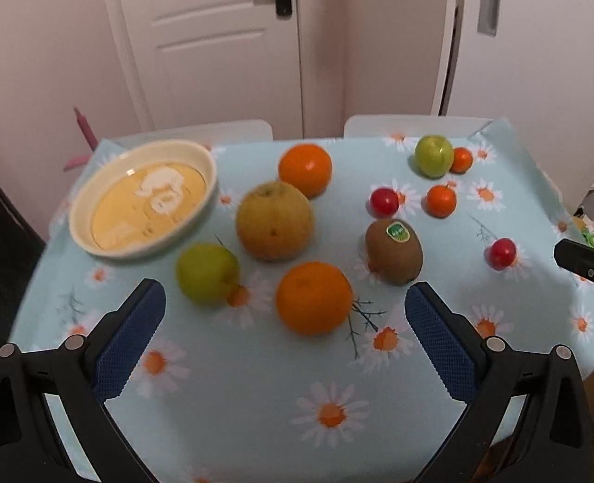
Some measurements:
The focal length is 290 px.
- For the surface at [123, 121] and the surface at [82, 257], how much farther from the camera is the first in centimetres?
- 76 centimeters
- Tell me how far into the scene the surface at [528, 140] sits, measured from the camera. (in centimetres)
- 48 centimeters
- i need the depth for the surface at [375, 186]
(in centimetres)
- 33 centimeters
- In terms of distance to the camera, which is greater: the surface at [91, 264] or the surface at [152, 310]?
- the surface at [91, 264]
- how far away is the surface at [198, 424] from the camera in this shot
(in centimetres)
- 18 centimeters
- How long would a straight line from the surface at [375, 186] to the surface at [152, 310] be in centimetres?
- 29 centimeters
